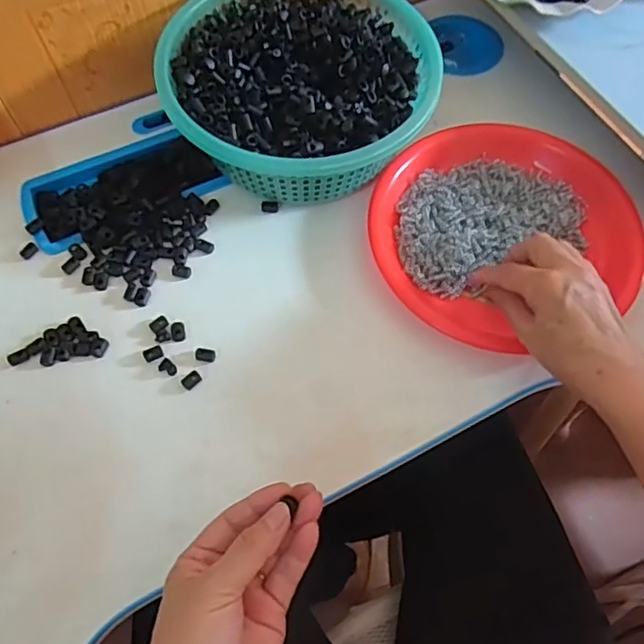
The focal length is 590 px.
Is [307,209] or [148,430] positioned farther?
[307,209]

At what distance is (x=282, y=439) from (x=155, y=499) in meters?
0.099

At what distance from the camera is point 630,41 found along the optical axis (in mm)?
548

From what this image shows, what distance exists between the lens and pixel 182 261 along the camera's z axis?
1.701 ft

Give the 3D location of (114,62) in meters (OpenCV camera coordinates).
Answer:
(-0.205, -0.257, 0.582)

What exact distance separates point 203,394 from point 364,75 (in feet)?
1.014

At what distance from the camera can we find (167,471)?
43.8cm

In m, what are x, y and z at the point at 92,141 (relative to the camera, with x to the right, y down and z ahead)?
(-0.234, -0.184, 0.602)

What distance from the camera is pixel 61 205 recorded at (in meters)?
0.558

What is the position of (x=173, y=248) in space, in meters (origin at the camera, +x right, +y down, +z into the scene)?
(-0.131, -0.065, 0.523)

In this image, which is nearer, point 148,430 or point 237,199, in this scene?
point 148,430

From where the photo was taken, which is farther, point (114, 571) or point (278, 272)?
point (278, 272)

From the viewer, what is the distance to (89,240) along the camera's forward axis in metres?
0.527

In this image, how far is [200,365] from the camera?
471mm

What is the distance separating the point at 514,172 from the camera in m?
0.548

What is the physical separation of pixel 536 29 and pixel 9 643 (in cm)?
65.6

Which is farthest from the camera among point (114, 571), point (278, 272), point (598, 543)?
point (598, 543)

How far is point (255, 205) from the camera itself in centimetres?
54.3

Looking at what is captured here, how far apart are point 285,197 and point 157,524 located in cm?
28.8

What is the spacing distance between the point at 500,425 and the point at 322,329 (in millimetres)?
225

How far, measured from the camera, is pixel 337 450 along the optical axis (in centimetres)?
43.4

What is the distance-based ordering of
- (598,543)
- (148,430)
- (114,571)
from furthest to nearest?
(598,543) → (148,430) → (114,571)

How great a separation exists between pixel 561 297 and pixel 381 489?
263mm
